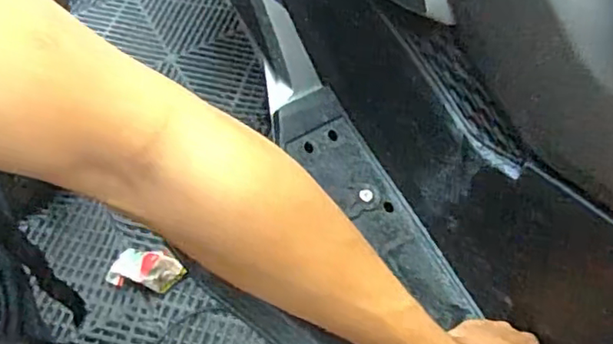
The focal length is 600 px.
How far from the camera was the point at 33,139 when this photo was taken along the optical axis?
231mm

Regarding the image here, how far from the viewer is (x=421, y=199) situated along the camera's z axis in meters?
0.518

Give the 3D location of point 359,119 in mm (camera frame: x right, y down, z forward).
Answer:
(49, -48, 551)

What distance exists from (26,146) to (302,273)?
5.70 inches

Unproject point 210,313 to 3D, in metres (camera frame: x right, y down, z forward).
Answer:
(-0.127, 0.188, 0.799)

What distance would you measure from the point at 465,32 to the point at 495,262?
176 millimetres

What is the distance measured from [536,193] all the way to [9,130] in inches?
12.41

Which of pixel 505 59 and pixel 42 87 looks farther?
pixel 505 59

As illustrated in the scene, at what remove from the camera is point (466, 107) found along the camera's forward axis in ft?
1.428

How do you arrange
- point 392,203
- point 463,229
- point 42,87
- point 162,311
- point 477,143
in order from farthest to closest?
point 162,311 → point 392,203 → point 463,229 → point 477,143 → point 42,87

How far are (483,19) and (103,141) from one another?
256mm

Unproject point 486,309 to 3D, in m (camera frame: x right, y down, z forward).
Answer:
(0.145, 0.111, 0.486)

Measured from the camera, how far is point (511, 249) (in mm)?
443

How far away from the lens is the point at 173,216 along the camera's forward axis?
11.38 inches

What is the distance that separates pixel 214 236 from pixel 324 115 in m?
0.291

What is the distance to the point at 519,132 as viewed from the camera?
0.396 metres

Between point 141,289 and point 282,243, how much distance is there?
1.895 feet

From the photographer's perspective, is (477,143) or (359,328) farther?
(477,143)

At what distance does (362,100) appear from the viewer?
0.537m

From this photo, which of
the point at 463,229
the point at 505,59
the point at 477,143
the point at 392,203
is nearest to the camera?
the point at 505,59

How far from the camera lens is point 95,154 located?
257 mm

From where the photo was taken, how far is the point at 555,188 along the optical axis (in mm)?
379
